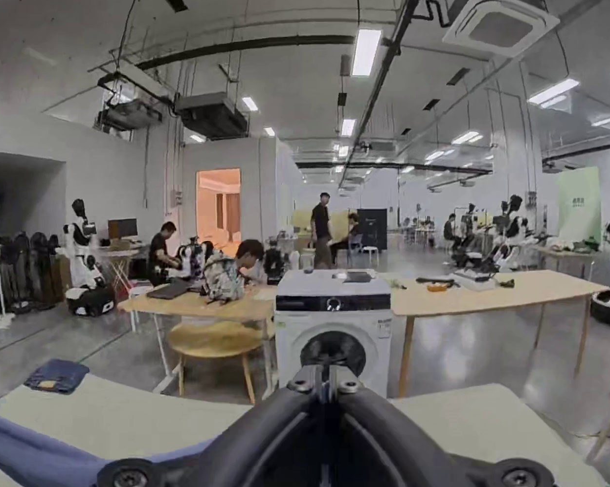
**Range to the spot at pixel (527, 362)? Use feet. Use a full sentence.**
From where the picture was taken, the spot at pixel (527, 362) is about 5.8 ft away.

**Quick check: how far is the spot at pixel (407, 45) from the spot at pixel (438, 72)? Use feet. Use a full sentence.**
The distance of the spot at pixel (407, 45) from the spot at pixel (438, 72) is about 5.0 ft.

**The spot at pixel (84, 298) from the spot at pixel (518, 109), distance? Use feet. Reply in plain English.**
Straight-line distance, the spot at pixel (84, 298) to the spot at pixel (518, 109): 29.3 ft.

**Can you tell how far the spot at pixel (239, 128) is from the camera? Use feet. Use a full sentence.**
The camera is separated from the spot at pixel (239, 128) by 18.9 ft.

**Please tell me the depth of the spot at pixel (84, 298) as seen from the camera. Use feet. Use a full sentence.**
The spot at pixel (84, 298) has a depth from the camera of 9.3 ft.

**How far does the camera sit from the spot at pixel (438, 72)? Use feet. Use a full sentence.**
Measured from the camera, the spot at pixel (438, 72) is 19.4 ft away.

